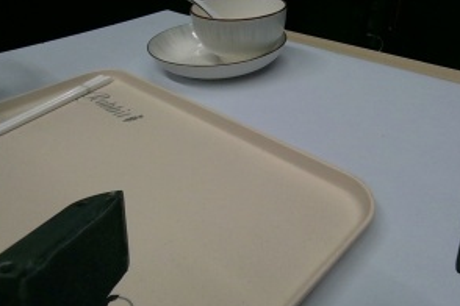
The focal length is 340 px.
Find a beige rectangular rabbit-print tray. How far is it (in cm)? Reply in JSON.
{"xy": [247, 214], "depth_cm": 23.5}
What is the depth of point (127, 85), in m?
0.40
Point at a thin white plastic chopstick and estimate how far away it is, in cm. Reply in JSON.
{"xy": [100, 80], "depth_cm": 40.3}
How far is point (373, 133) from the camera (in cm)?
30.5
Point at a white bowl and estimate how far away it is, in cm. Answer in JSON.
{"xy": [244, 33], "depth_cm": 38.0}
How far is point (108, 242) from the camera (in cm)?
7.8
